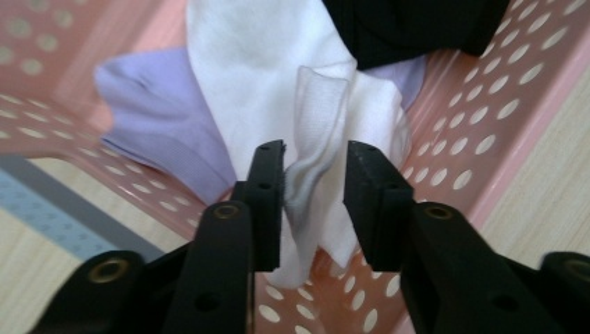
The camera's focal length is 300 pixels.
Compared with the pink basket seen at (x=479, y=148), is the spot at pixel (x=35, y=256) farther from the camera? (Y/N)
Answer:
Y
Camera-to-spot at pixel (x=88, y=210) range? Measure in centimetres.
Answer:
Roughly 10.4 cm.
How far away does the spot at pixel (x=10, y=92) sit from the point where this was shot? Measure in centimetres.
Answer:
It's roughly 14.9 cm from the lens.
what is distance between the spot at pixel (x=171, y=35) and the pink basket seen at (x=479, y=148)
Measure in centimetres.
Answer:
Roughly 17.3 cm in a straight line.
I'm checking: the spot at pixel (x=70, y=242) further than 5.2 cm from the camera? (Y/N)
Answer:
Y
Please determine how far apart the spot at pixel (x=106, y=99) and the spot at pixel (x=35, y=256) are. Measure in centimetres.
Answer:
11.0 cm or so.
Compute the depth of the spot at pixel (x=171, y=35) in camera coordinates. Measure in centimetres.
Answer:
Maybe 17.9 cm.
